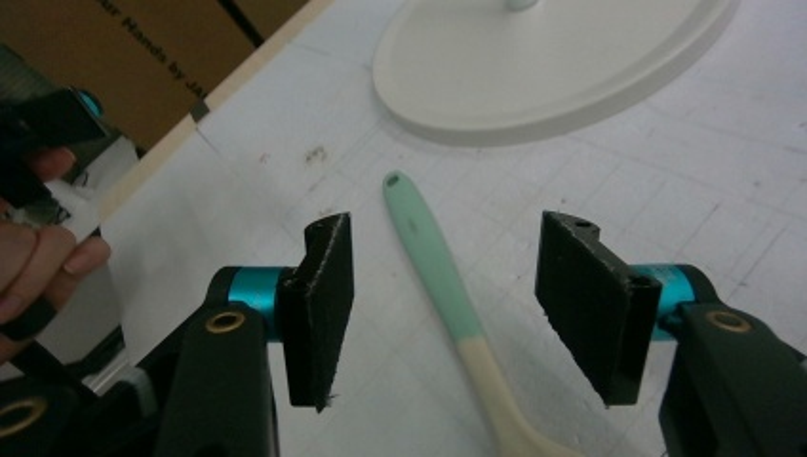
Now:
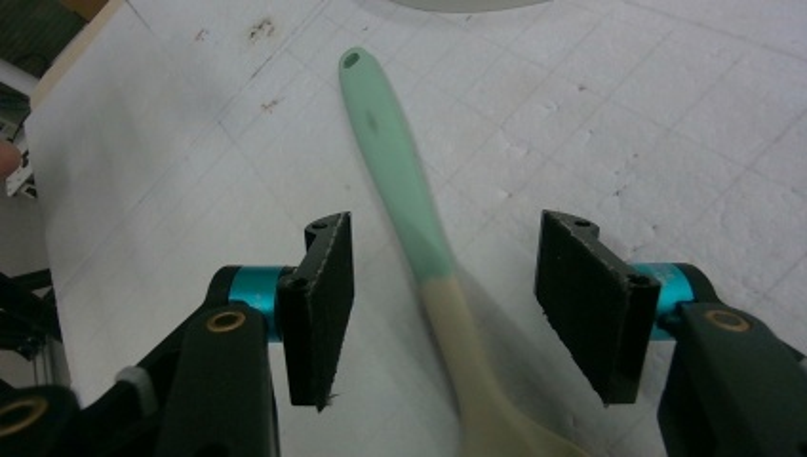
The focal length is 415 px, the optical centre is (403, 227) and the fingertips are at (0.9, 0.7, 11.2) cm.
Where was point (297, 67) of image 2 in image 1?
[347, 184]
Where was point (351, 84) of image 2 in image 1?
[394, 198]
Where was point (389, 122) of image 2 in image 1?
[425, 225]
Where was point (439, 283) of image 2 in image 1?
[471, 341]
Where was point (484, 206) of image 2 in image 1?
[500, 285]
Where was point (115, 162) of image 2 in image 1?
[188, 259]
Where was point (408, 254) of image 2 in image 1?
[445, 321]
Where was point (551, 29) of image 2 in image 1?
[538, 160]
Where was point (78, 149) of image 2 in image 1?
[152, 249]
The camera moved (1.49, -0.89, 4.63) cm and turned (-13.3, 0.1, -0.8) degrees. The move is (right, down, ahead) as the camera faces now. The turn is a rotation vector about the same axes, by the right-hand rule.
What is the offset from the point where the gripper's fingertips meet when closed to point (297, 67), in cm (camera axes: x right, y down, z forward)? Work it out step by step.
In image 1: (347, 184)
Lens distortion: small
Corrected for the turn = (347, 184) rotated by (13.3, -0.1, 0.8) degrees = (345, 81)
Parallax in x = 345 - 297 = 48 px
Pixels from centre = 345 - 403 = -58 px
Depth = (focal length * move right - pixels from centre * move ahead) / parallax = (415 * 1.49 - (-58) * 4.63) / 48 = (618.35 - (-268.54)) / 48 = 886.89 / 48 = 18.5 cm
Right of the camera = (x - centre x) * depth / focal length = (297 - 403) * 18.5 / 415 = -4.7 cm
Down from the camera = (y - centre y) * depth / focal length = (67 - 227) * 18.5 / 415 = -7.1 cm
Offset = (right, down, depth) - fingertips = (-4.7, -7.1, 18.5) - (0.9, 0.7, 11.2) = (-5.6, -7.8, 7.3) cm
If I closed now, would that point be between the fingertips? no
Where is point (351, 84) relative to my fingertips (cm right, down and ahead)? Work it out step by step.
In image 1: (394, 198)
Lens distortion: small
Corrected for the turn = (394, 198) rotated by (13.3, -0.1, 0.8) degrees = (394, 98)
Parallax in x = 394 - 351 = 43 px
Pixels from centre = 394 - 403 = -9 px
Depth = (focal length * move right - pixels from centre * move ahead) / parallax = (415 * 1.49 - (-9) * 4.63) / 43 = (618.35 - (-41.67)) / 43 = 660.02 / 43 = 15.3 cm
Right of the camera = (x - centre x) * depth / focal length = (351 - 403) * 15.3 / 415 = -1.9 cm
Down from the camera = (y - centre y) * depth / focal length = (84 - 227) * 15.3 / 415 = -5.3 cm
Offset = (right, down, depth) - fingertips = (-1.9, -5.3, 15.3) - (0.9, 0.7, 11.2) = (-2.8, -6.0, 4.1) cm
If I closed now, would that point be between the fingertips? no
